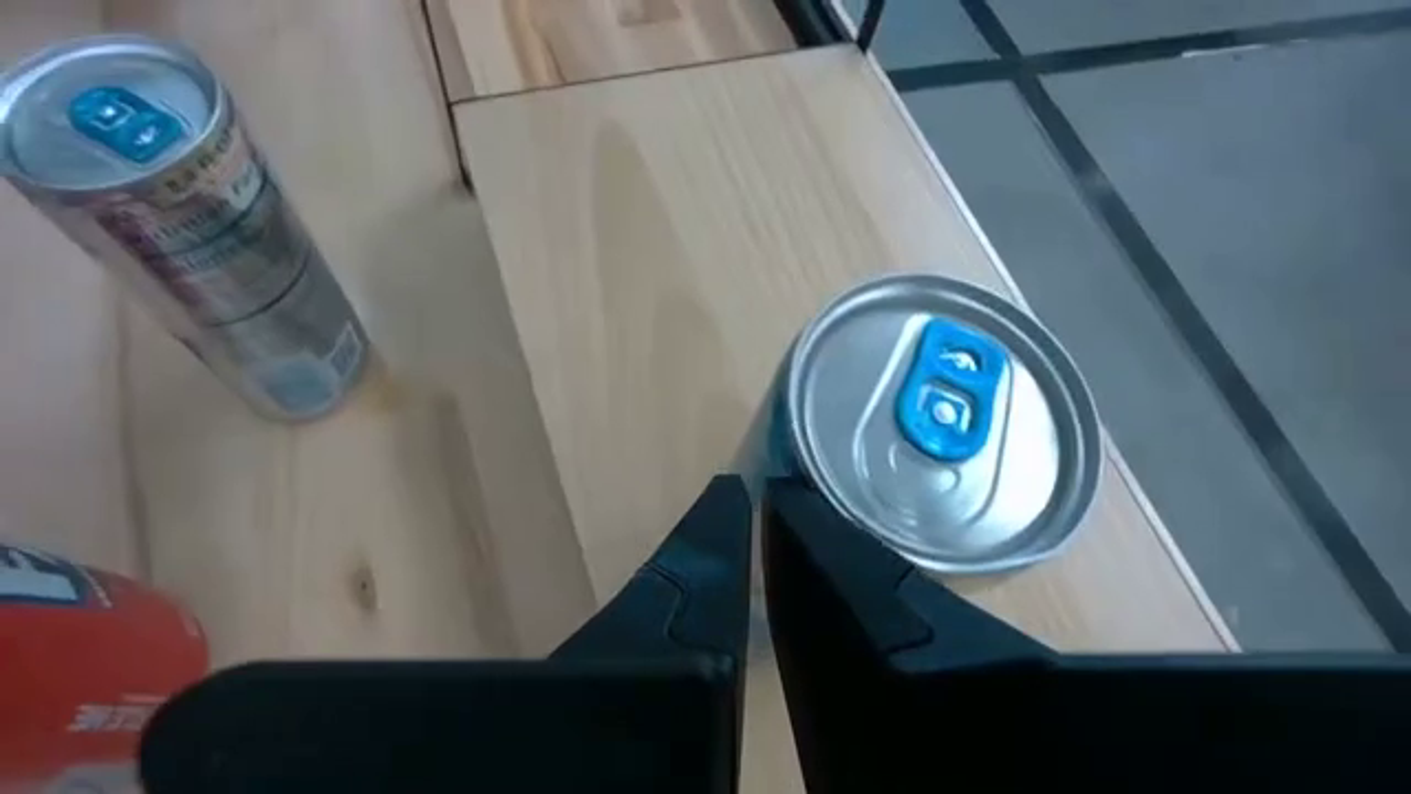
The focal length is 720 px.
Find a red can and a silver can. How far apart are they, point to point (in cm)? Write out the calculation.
Red can: at (100, 640), depth: about 18.6 cm
Silver can: at (128, 155), depth: about 17.1 cm
Difference across the image: about 12.4 cm
Depth difference = 18.6 - 17.1 = 1.5 cm
Total distance = sqrt(difference across the image^2 + depth difference^2) = sqrt(12.4^2 + 1.5^2) = 12.5 cm
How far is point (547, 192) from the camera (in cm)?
28.9
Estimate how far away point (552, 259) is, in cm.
27.6
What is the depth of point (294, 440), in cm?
27.9
